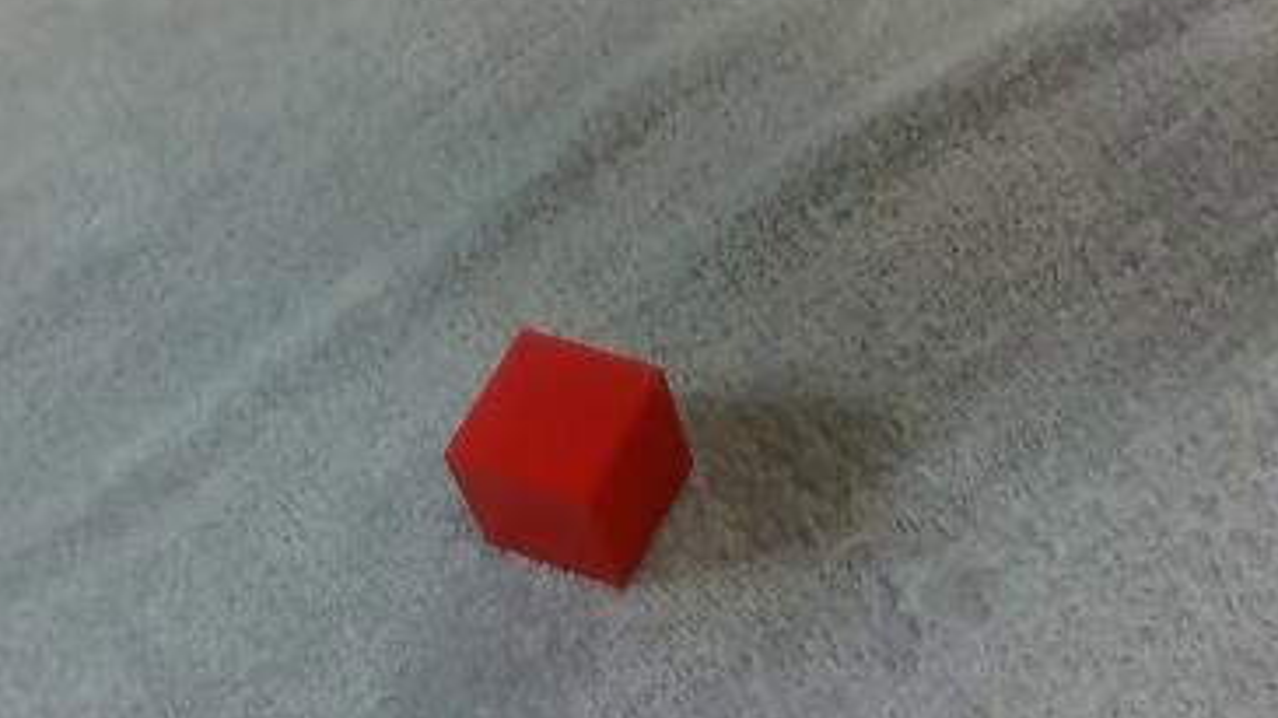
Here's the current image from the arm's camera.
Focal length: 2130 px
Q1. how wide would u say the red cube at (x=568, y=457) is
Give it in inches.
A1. 2.1 in

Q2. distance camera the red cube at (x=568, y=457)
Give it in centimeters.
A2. 47.9 cm

